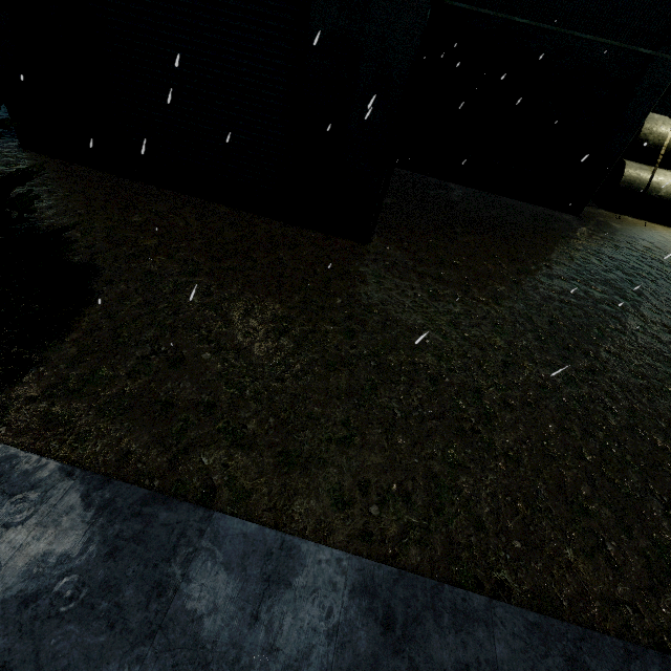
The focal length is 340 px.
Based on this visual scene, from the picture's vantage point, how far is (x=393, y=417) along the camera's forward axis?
4328 millimetres

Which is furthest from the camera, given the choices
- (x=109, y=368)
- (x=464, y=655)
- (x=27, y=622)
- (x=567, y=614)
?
(x=109, y=368)

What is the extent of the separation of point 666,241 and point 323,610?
18.3 m

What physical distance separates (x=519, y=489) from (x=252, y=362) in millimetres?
3636

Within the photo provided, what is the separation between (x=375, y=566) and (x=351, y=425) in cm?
152

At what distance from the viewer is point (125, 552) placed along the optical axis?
2.65m

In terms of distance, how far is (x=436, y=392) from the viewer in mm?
4809

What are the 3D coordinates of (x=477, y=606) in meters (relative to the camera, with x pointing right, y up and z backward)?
(1.20, -2.29, -2.84)

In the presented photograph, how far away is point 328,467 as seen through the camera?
12.0ft

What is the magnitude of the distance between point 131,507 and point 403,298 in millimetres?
5249

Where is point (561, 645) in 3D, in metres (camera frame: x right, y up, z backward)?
(1.85, -2.54, -2.75)

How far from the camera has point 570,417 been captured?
4949mm

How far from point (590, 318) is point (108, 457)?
901 cm

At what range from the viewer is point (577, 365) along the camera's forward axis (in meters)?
5.97

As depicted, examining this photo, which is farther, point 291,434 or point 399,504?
point 291,434

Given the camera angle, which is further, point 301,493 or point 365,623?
point 301,493

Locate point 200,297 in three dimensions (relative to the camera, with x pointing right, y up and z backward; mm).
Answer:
(-2162, 614, -5383)

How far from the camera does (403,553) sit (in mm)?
3166

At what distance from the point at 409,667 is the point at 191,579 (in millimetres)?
1757

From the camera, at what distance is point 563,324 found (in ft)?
22.9

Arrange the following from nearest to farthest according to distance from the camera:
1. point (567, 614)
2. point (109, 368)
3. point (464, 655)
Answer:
point (464, 655)
point (567, 614)
point (109, 368)

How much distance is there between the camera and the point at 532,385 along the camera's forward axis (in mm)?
5328

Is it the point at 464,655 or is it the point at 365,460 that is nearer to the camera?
the point at 464,655
